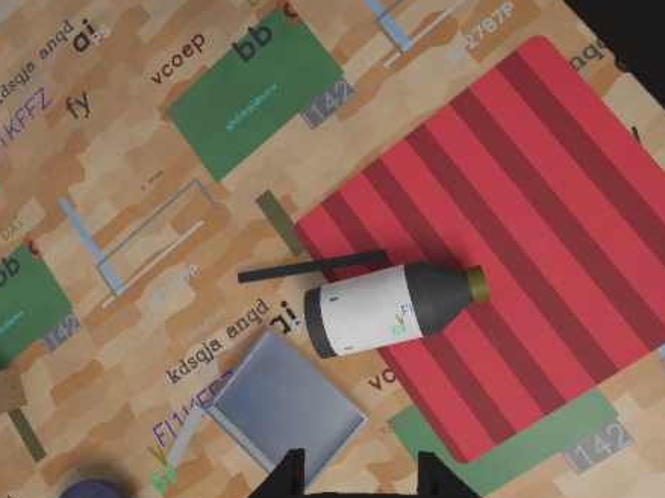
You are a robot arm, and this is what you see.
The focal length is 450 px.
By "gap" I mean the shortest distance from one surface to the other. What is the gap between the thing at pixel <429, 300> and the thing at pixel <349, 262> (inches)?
0.6
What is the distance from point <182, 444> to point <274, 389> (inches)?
4.6
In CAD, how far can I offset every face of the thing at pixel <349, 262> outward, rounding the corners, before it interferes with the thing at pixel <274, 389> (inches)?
1.8
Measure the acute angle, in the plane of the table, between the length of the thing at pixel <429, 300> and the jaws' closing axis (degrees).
17
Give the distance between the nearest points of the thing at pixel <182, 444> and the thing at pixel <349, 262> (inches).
5.2
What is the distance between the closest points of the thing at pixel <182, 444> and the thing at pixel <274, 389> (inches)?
0.3
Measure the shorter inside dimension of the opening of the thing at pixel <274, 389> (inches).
4.0
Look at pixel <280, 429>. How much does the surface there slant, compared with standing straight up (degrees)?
90
